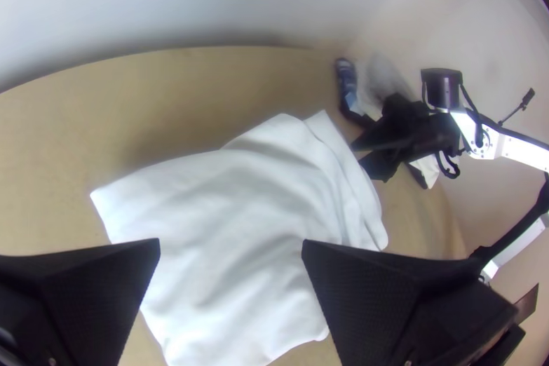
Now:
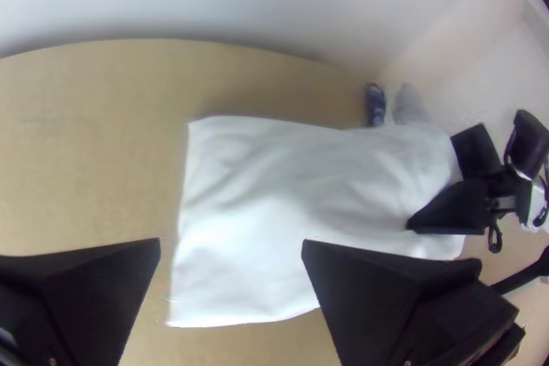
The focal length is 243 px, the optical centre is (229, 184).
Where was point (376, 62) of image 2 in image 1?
[344, 35]
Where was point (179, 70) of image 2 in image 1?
[126, 90]
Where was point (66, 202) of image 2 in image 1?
[36, 248]
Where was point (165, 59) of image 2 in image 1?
[111, 81]
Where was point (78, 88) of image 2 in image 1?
[31, 132]
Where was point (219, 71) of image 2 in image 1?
[168, 80]
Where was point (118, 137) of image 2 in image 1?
[72, 174]
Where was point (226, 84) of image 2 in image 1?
[177, 93]
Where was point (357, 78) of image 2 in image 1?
[324, 55]
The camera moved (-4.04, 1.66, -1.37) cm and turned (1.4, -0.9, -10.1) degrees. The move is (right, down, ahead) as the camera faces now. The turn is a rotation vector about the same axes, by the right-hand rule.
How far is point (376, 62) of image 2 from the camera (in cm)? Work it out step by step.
In image 1: (344, 35)
Lens distortion: too large to triangulate
Depth ≈ 78.5 cm
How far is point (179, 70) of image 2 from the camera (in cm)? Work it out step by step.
In image 1: (126, 90)
Lens distortion: too large to triangulate
Depth ≈ 30.5 cm
